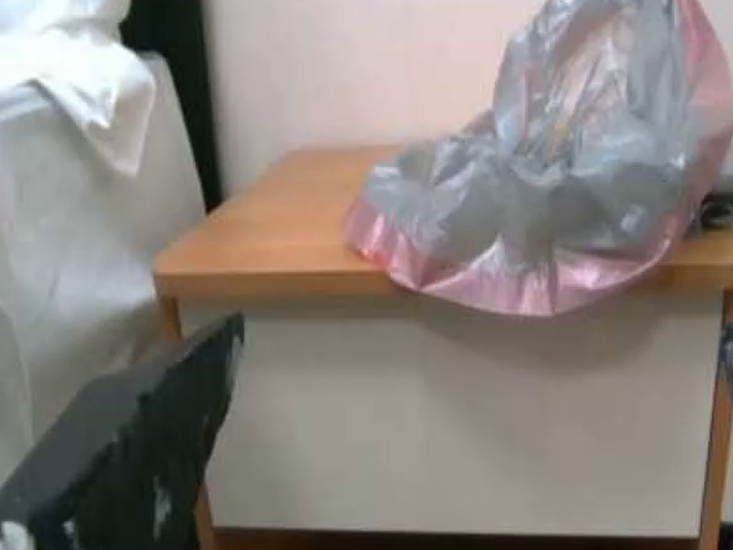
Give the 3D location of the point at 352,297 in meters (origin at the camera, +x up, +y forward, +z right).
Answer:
(-0.011, 0.379, -0.007)

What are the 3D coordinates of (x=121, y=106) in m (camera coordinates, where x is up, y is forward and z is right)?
(0.096, 0.494, -0.186)

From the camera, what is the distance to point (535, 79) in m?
0.448

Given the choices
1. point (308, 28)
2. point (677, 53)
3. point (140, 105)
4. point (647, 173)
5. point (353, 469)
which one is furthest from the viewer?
point (308, 28)

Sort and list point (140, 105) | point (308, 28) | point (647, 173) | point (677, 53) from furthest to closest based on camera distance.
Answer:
point (308, 28) → point (140, 105) → point (677, 53) → point (647, 173)

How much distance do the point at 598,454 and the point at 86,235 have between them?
1.260ft

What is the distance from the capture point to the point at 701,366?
1.184 ft

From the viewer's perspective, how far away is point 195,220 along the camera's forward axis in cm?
64.9

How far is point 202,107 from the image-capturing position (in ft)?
2.294

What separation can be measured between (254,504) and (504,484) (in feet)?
0.606

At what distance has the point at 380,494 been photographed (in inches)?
16.88

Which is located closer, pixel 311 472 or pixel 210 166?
pixel 311 472

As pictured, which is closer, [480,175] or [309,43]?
[480,175]

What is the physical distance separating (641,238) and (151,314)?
38.4 cm

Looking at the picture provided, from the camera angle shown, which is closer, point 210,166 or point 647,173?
point 647,173

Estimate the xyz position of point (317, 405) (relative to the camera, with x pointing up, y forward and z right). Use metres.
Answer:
(-0.068, 0.419, -0.032)

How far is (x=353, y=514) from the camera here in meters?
0.439

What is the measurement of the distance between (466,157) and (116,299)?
27.2cm

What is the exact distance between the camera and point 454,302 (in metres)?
0.344

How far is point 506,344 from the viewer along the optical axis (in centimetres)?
38.1

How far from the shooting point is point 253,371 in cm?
42.1

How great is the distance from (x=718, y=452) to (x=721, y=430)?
12 mm

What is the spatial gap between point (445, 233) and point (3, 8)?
0.371 m
